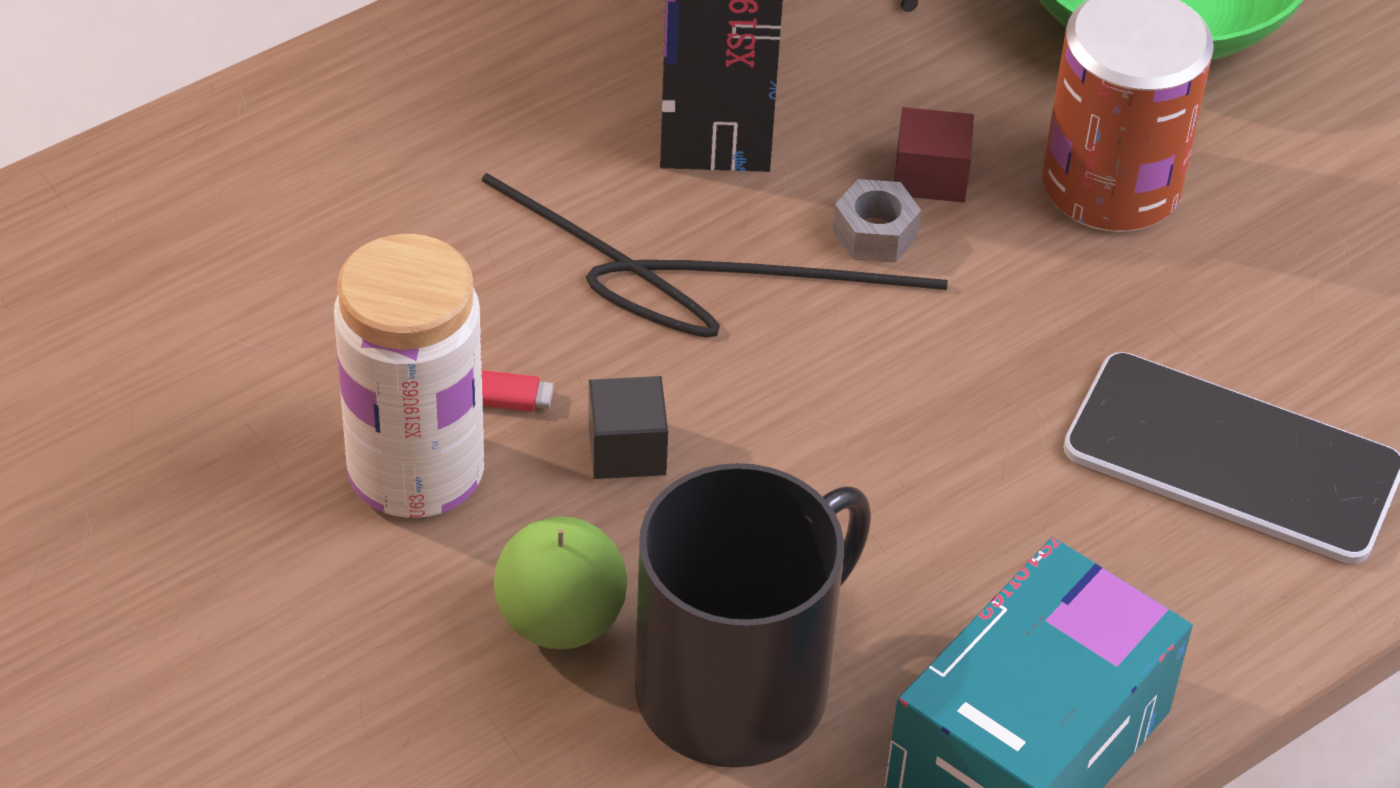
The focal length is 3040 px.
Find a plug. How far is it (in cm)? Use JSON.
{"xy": [515, 391], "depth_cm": 148.7}
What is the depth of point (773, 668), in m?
1.307
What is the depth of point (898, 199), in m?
1.567
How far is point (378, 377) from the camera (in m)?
1.365
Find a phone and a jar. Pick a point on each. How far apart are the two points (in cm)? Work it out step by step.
Phone: pixel (1235, 457), depth ≈ 147.8 cm
Jar: pixel (410, 375), depth ≈ 136.1 cm
Gap across the image ≈ 39.2 cm
Depth gap = 147.8 - 136.1 = 11.7 cm
Total distance = sqrt(gap across the image^2 + depth gap^2) = sqrt(39.2^2 + 11.7^2) = 40.9 cm
